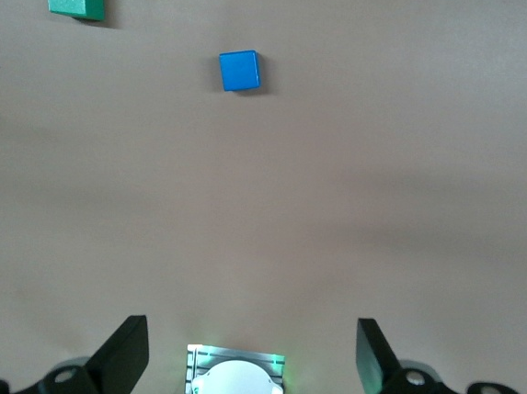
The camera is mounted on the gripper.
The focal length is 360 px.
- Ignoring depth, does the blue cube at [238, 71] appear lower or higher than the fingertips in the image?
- higher
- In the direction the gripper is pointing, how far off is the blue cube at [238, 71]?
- 0.348 m
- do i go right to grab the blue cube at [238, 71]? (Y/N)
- N
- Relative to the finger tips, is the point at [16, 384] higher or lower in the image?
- lower
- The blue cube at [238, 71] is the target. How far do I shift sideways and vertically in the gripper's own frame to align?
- left by 0.043 m; up by 0.194 m
